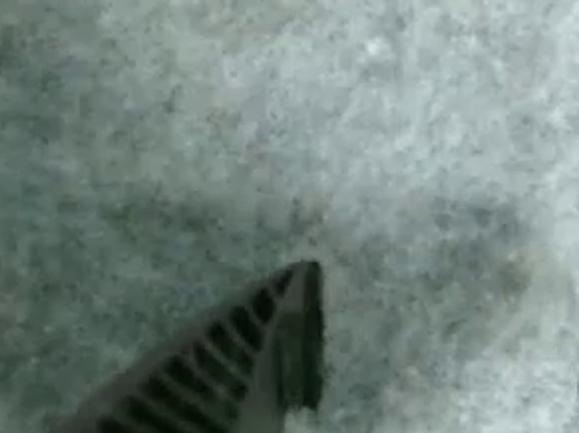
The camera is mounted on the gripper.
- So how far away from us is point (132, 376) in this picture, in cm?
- 10.5 cm.
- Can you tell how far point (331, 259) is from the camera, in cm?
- 14.2 cm.
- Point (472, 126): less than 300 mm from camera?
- Yes.
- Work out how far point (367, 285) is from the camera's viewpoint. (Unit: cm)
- 14.1 cm.
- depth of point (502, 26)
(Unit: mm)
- 143 mm.
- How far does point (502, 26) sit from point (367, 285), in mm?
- 48 mm.
